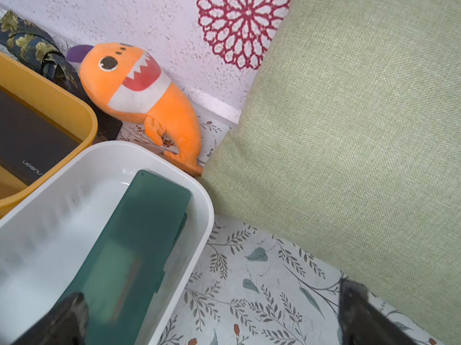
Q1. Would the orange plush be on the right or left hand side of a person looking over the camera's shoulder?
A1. left

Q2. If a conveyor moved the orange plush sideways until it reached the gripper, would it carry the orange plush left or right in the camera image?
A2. right

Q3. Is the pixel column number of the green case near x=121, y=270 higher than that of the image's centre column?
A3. no

